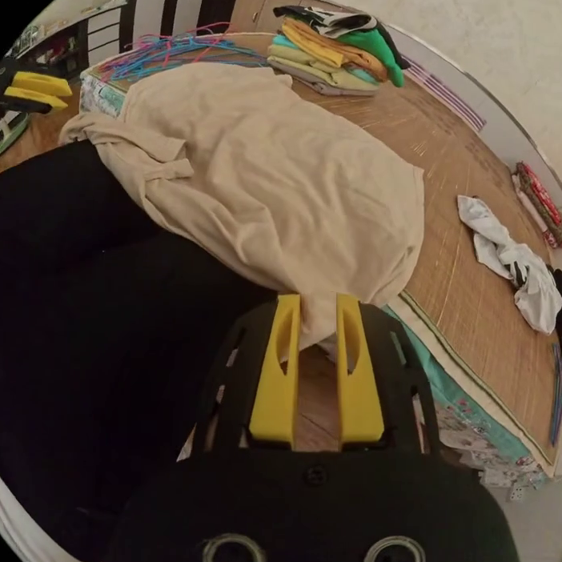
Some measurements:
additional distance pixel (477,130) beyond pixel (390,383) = 95.2 cm
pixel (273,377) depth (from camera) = 7.3 cm
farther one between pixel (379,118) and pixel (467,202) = pixel (379,118)
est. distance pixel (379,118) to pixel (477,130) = 142.6 cm
